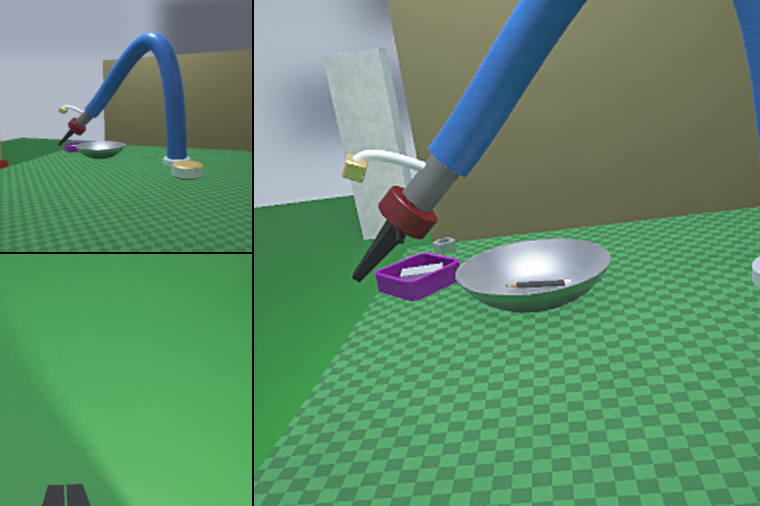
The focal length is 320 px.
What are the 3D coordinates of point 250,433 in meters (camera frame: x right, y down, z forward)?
(0.383, 0.171, 1.118)

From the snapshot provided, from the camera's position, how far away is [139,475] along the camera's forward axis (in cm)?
92.9

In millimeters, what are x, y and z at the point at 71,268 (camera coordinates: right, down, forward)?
(-220, -438, 1285)

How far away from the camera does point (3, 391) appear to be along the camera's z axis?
0.933m

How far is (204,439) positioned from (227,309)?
59.1 centimetres

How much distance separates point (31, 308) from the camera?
1.129m

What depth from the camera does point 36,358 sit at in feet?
3.369

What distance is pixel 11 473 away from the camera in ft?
2.681

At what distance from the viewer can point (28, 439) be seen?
2.888 feet

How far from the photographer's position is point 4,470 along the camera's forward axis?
81.5cm

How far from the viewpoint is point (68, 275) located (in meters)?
1.263

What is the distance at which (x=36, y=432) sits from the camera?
2.950 feet

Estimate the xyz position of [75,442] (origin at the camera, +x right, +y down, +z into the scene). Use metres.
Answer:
(-0.146, 0.182, 0.920)
